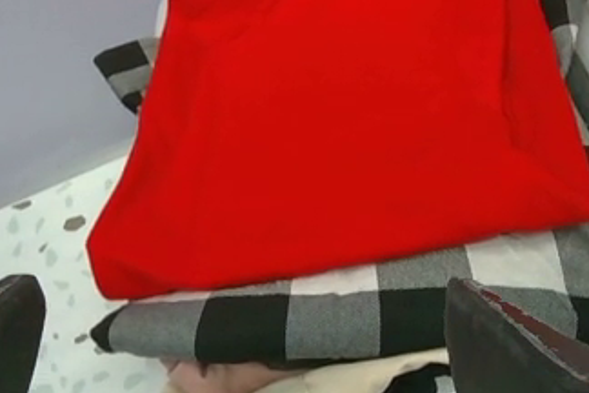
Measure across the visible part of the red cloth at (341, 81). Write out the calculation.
Physical span ~ 23.6 cm
Endpoints: (140, 118), (554, 44)
Apparent span = sqrt((554 - 140)**2 + (118 - 44)**2) = 421 px
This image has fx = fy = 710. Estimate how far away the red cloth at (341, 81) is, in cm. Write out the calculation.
Distance from the camera = focal length * physical span / apparent span = 710 * 23.6 / 421 = 39.8 cm
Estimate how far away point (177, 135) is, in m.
0.414
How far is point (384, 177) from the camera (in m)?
0.330
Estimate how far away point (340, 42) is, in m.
0.439
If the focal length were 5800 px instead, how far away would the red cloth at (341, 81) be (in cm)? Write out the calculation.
Distance from the camera = focal length * physical span / apparent span = 5800 * 23.6 / 421 = 325.1 cm
